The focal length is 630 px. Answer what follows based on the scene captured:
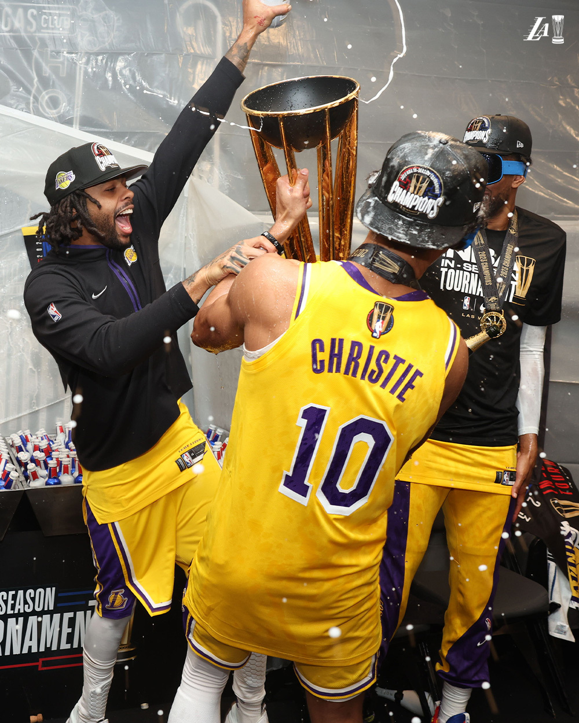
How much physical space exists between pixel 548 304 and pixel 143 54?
2.19 m

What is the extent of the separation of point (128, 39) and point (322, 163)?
1603 mm

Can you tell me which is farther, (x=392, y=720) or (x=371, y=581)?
(x=392, y=720)

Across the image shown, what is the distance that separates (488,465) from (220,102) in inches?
65.5

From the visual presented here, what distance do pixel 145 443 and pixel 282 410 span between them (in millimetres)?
883

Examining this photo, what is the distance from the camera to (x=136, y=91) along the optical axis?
303 cm

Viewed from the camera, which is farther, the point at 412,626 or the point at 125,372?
the point at 412,626

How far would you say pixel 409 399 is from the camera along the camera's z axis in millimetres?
1440

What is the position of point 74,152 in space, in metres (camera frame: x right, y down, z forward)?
(-0.73, -0.71, 2.14)

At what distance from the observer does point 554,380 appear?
3.50 meters

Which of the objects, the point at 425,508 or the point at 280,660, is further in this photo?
the point at 280,660

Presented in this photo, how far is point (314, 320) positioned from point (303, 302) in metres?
0.05

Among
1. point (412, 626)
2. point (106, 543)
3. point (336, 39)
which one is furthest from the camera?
point (336, 39)

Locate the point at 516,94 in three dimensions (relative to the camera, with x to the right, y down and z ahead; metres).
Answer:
(1.19, -1.40, 3.29)

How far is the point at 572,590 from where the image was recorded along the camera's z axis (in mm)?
2879

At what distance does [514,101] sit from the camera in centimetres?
329

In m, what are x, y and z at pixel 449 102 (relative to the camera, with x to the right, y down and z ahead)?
(0.83, -1.35, 3.26)

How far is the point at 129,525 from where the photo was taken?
2160mm

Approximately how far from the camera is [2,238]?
3.04 meters

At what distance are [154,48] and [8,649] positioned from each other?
9.03ft

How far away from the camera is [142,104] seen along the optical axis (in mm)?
3057

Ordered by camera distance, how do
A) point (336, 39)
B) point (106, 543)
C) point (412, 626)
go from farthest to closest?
point (336, 39) → point (412, 626) → point (106, 543)

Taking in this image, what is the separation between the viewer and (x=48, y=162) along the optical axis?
2908 mm
